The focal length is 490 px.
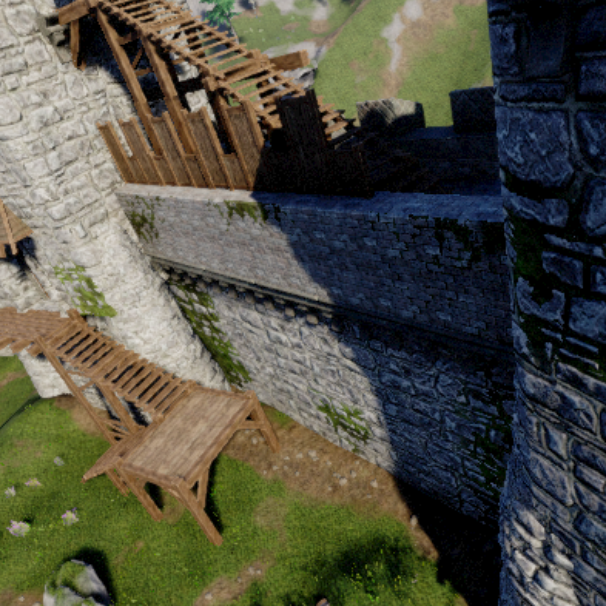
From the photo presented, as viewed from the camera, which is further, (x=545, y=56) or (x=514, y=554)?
(x=514, y=554)

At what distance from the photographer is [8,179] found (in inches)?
671

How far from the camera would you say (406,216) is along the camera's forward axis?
9.09 m

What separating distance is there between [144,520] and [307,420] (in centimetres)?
709

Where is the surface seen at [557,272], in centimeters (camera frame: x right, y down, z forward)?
(272, -32, 519)

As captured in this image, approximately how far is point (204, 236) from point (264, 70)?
497 centimetres

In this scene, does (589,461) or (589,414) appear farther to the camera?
(589,461)

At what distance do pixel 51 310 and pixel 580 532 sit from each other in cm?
2092

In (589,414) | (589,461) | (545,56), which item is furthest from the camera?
(589,461)

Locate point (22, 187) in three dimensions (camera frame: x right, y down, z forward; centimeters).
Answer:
(-926, -379, 1690)

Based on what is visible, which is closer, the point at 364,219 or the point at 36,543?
the point at 364,219

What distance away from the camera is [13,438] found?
23.5m

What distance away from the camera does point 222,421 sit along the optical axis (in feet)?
55.4

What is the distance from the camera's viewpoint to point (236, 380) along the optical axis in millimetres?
22063

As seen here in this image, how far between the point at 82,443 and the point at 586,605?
21.6 m

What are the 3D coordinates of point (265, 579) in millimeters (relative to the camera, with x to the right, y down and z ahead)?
(-1136, 8626, 15046)

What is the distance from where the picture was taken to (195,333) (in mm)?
21365

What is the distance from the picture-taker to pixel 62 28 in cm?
1637

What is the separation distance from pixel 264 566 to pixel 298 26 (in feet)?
262

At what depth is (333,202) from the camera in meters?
10.7

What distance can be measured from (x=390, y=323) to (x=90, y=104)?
44.1 feet

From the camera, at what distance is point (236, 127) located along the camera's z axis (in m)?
12.3

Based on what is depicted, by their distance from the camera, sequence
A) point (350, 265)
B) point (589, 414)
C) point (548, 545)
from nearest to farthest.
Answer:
point (589, 414), point (548, 545), point (350, 265)
